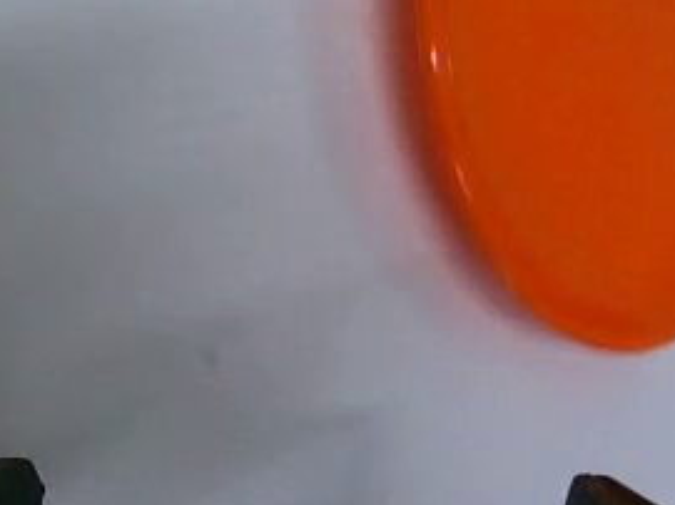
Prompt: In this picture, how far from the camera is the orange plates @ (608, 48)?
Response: 9.8in

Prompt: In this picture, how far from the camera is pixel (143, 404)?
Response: 6.6in

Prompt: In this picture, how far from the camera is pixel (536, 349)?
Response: 9.4in

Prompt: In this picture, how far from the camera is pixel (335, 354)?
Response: 7.7in

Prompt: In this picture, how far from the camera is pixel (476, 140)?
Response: 8.5in

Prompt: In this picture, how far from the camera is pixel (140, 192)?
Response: 6.6in

